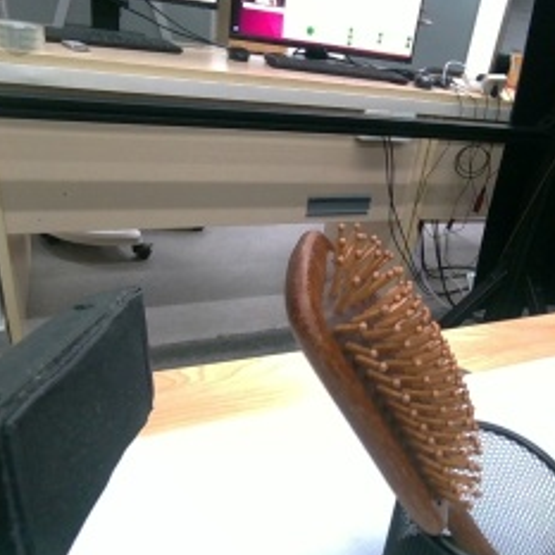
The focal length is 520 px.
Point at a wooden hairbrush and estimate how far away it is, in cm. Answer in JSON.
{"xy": [372, 341], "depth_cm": 17.6}
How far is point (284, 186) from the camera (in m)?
1.478
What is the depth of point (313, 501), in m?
0.340
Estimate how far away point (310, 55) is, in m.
1.640
